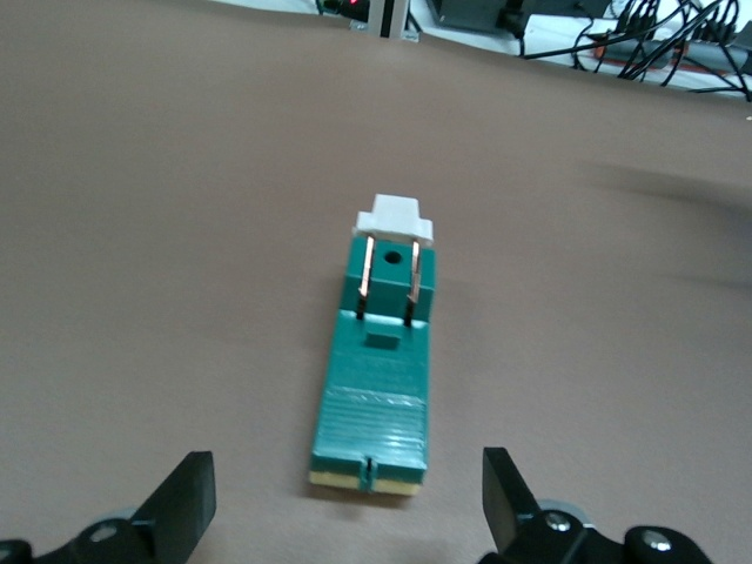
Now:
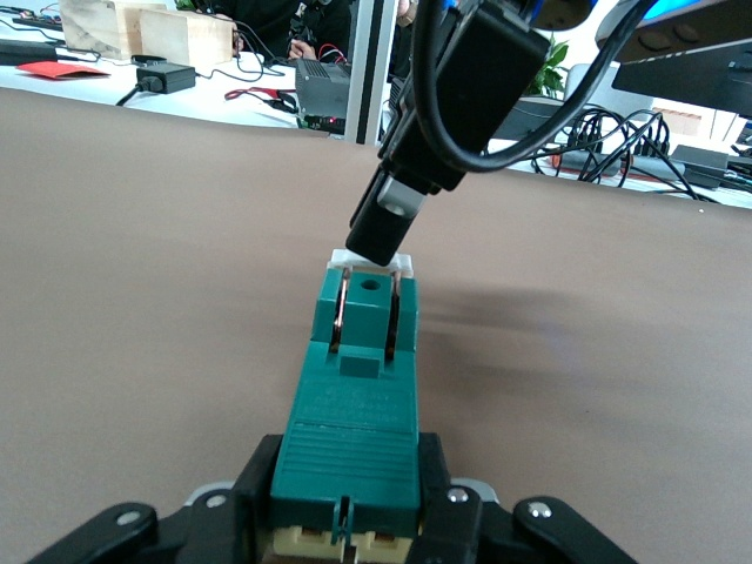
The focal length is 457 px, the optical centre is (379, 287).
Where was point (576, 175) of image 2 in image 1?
[619, 68]
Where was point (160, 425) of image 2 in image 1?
[215, 373]
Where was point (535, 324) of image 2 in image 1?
[545, 268]
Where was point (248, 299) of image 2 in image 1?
[278, 242]
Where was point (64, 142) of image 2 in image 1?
[74, 43]
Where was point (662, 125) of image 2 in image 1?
[732, 3]
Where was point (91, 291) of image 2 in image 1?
[136, 237]
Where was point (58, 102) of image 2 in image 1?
out of view
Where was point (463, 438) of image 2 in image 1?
[467, 386]
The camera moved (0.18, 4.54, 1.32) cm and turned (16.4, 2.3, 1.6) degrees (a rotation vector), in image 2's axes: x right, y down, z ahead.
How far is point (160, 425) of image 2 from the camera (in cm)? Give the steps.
In image 1: (215, 373)
Lens distortion: small
With the camera's turn undone = (215, 373) rotated by (-16.4, -2.3, -1.6) degrees = (180, 529)
Parallax in y = 529 - 425 = 104 px
Pixels from centre = 529 - 287 = 242 px
Depth = (focal length · move down - pixels from centre · move ahead) / parallax = (457 · 4.54 - 242 · 1.32) / 104 = (2074.78 - 319.44) / 104 = 1755.34 / 104 = 16.9 cm
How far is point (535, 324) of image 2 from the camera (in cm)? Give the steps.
In image 1: (545, 268)
Lens distortion: small
With the camera's turn undone = (545, 268) rotated by (-16.4, -2.3, -1.6) degrees = (530, 396)
Parallax in y = 396 - 324 = 72 px
Pixels from centre = 396 - 287 = 109 px
Depth = (focal length · move down - pixels from centre · move ahead) / parallax = (457 · 4.54 - 109 · 1.32) / 72 = (2074.78 - 143.88) / 72 = 1930.9 / 72 = 26.8 cm
